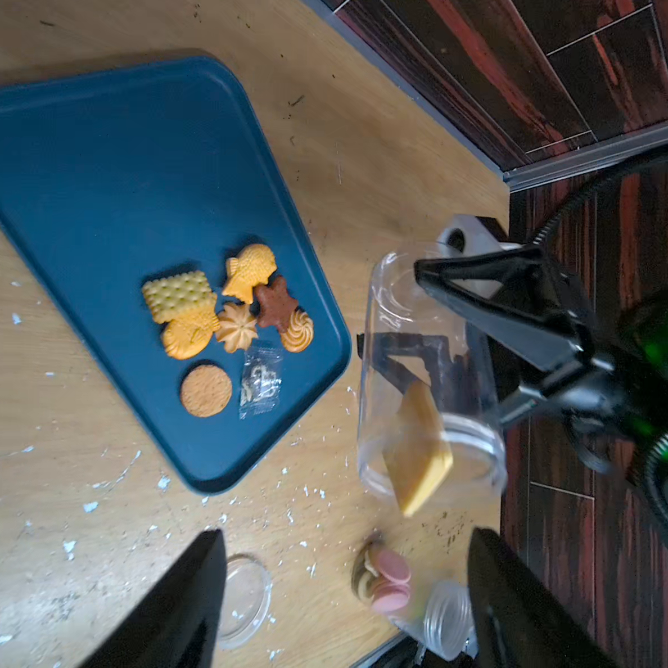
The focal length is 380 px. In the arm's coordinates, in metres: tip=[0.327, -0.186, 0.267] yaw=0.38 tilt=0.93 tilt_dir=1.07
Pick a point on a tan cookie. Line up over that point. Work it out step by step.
Tan cookie: pixel (205, 388)
Where the gripper would land: (85, 429)
Error right in the picture ≈ 0.084 m
Error up in the picture ≈ 0.024 m
Picture right, in the arm's axes = (cos(yaw), sin(yaw)) = (cos(0.38), sin(0.38)) = (0.929, 0.371)
Picture up, in the arm's axes = (-sin(yaw), cos(yaw)) = (-0.371, 0.929)
Move = error right × picture right + error up × picture up = 0.084 × (0.929, 0.371) + 0.024 × (-0.371, 0.929) = (0.069, 0.053) m
Target = tip + move = (0.327, -0.186) + (0.069, 0.053) = (0.396, -0.133) m
Length of the move = √(0.069² + 0.053²) = 0.087 m
Lined up already (within 0.02 m)? 0.087 ≥ 0.02, so no
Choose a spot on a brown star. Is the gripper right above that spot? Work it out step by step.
Brown star: pixel (272, 296)
Where the gripper would land: (85, 429)
Error right in the picture ≈ 0.141 m
Error up in the picture ≈ 0.103 m
Picture right, in the arm's axes = (cos(yaw), sin(yaw)) = (cos(0.38), sin(0.38)) = (0.929, 0.371)
Picture up, in the arm's axes = (-sin(yaw), cos(yaw)) = (-0.371, 0.929)
Move = error right × picture right + error up × picture up = 0.141 × (0.929, 0.371) + 0.103 × (-0.371, 0.929) = (0.093, 0.148) m
Target = tip + move = (0.327, -0.186) + (0.093, 0.148) = (0.420, -0.038) m
Length of the move = √(0.093² + 0.148²) = 0.175 m
Lined up (within 0.02 m)? 0.175 ≥ 0.02, so no
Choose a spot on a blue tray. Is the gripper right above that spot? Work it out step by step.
Blue tray: pixel (122, 174)
Where the gripper would land: (85, 429)
Error right in the picture ≈ 0.015 m
Error up in the picture ≈ 0.178 m
Picture right, in the arm's axes = (cos(yaw), sin(yaw)) = (cos(0.38), sin(0.38)) = (0.929, 0.371)
Picture up, in the arm's axes = (-sin(yaw), cos(yaw)) = (-0.371, 0.929)
Move = error right × picture right + error up × picture up = 0.015 × (0.929, 0.371) + 0.178 × (-0.371, 0.929) = (-0.052, 0.171) m
Target = tip + move = (0.327, -0.186) + (-0.052, 0.171) = (0.275, -0.015) m
Length of the move = √((-0.052)² + 0.171²) = 0.179 m
Lined up (within 0.02 m)? 0.179 ≥ 0.02, so no
